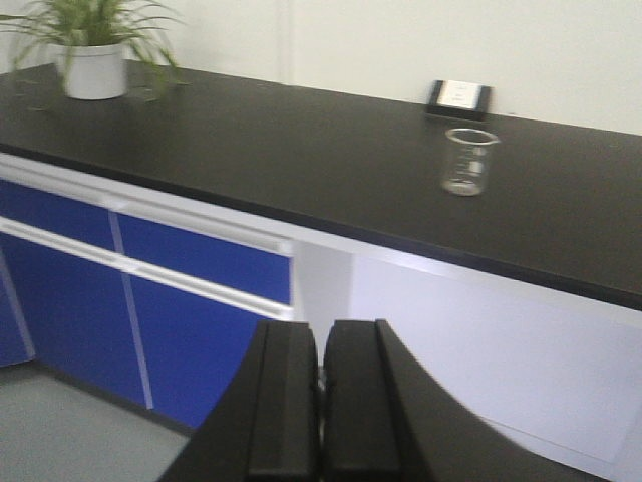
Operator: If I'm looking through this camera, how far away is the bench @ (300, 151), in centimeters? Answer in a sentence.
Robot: Along the camera's viewing axis, the bench @ (300, 151) is 99.8 centimeters out.
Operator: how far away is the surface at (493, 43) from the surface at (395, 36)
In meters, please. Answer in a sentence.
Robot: distance from the surface at (395, 36) to the surface at (493, 43) is roughly 0.245 meters
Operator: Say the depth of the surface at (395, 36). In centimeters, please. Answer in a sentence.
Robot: The distance between the lens and the surface at (395, 36) is 130.6 centimeters.
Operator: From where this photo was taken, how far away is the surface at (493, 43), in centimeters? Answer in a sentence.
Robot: In this image, the depth of the surface at (493, 43) is roughly 122.7 centimeters.
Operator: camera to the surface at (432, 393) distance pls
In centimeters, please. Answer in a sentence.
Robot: The camera sees the surface at (432, 393) at a depth of 8.5 centimeters.
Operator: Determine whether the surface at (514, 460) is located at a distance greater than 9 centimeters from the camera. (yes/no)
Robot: no
